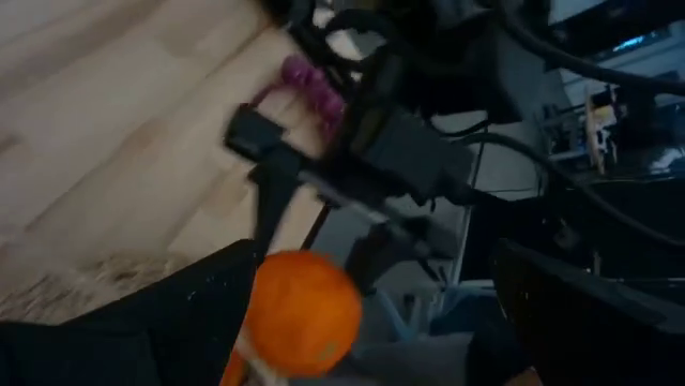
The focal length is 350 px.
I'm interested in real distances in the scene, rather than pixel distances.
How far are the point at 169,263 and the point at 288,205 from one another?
1.179ft

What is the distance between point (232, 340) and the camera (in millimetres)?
90

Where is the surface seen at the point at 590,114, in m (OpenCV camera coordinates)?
(3.385, -1.127, 4.731)

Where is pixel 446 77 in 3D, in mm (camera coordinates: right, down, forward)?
(66, -76, 223)

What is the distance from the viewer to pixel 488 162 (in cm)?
373.0

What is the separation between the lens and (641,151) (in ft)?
14.75

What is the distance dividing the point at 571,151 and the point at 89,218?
5688 millimetres

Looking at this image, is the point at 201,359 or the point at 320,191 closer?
the point at 201,359

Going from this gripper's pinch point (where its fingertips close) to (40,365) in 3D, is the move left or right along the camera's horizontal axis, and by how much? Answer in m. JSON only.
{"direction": "left", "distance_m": 0.045}

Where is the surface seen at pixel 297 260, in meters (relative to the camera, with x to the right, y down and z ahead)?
(-0.031, 0.041, 0.225)

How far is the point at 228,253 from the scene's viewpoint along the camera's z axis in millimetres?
91

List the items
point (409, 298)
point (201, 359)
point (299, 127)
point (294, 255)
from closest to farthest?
point (201, 359)
point (294, 255)
point (299, 127)
point (409, 298)

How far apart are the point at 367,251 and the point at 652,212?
261.4 cm

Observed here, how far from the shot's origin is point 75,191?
435 millimetres

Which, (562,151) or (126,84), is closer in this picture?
(126,84)

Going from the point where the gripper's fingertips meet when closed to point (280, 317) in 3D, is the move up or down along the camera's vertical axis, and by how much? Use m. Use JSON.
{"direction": "down", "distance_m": 0.049}

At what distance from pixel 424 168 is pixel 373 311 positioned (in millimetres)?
1945

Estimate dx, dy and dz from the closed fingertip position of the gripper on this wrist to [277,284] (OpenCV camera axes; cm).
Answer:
(-5.0, 3.3, 9.6)

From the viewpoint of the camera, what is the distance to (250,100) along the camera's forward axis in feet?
2.16

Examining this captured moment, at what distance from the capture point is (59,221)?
16.43 inches

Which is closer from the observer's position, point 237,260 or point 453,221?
point 237,260

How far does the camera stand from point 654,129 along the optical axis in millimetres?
4532

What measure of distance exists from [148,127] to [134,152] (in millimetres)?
46

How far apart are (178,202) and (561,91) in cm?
653.4

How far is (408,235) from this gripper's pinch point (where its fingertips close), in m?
0.15

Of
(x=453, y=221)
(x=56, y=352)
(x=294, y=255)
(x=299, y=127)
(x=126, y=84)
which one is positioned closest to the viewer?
(x=56, y=352)

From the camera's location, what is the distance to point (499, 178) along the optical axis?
3.86m
